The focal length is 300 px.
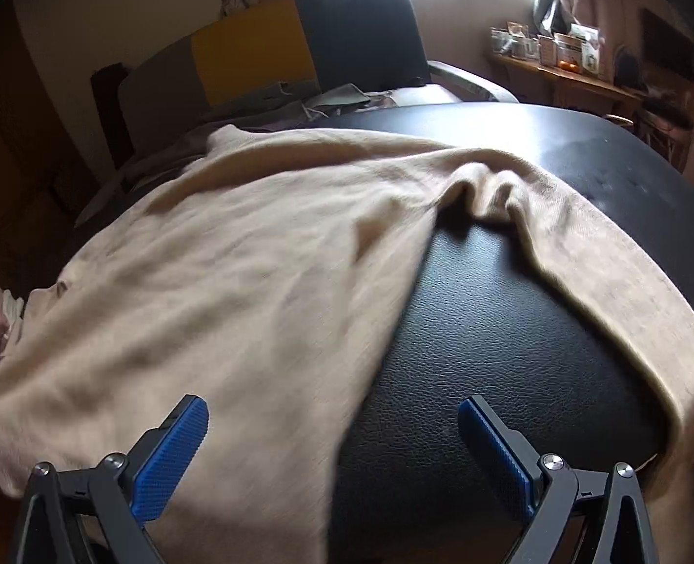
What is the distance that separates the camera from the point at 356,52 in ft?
2.498

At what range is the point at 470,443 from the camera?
3.55 inches

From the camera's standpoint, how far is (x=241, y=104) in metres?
0.757

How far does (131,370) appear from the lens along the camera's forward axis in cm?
15.2

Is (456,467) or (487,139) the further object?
(487,139)

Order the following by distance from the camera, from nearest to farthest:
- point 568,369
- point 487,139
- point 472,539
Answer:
point 472,539 < point 568,369 < point 487,139

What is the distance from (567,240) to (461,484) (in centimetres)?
19.1

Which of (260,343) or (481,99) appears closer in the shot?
(260,343)

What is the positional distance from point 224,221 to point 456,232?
0.680 feet

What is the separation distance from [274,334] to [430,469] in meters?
0.108

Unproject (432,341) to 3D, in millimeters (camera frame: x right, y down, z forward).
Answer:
(50, 34, 166)

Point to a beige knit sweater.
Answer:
(245, 278)

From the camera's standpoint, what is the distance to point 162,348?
6.40 inches

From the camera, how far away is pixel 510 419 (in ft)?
0.412

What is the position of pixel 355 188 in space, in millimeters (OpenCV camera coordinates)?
(8, -87, 267)

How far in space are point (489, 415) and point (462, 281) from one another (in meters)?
0.117

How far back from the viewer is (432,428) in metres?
0.133

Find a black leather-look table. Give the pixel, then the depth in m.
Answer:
(503, 346), 0.154 m

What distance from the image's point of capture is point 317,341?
15.4 cm
